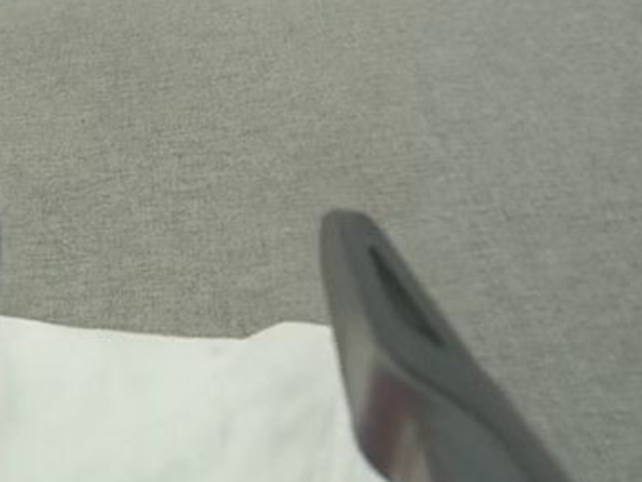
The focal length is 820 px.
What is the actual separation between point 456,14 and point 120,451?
232mm

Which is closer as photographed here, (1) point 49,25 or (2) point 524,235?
(2) point 524,235

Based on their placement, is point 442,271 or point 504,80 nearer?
point 442,271

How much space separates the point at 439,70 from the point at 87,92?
138mm

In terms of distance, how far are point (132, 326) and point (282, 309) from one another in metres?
0.044

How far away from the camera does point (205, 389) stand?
0.219 meters

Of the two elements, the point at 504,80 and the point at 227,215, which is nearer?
the point at 227,215

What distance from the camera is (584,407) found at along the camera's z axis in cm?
22.5

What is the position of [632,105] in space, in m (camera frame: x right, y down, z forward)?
(0.105, -0.048, 0.304)

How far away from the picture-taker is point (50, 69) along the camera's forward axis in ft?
1.094

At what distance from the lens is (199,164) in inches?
11.15

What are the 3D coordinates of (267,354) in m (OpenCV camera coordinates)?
(-0.015, 0.030, 0.226)

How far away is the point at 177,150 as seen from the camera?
0.289 metres

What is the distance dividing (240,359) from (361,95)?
12.6cm

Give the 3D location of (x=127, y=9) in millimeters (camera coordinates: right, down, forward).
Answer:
(-91, -112, 375)

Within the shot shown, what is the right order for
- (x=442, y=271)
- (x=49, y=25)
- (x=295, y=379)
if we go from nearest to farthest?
(x=295, y=379)
(x=442, y=271)
(x=49, y=25)

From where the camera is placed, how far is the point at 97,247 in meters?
0.256

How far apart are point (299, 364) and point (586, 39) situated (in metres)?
0.189

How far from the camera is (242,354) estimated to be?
22.6cm

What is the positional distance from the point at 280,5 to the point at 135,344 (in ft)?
0.637

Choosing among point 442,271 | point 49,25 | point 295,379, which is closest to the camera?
point 295,379

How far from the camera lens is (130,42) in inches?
13.62

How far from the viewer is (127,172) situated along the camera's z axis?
282mm
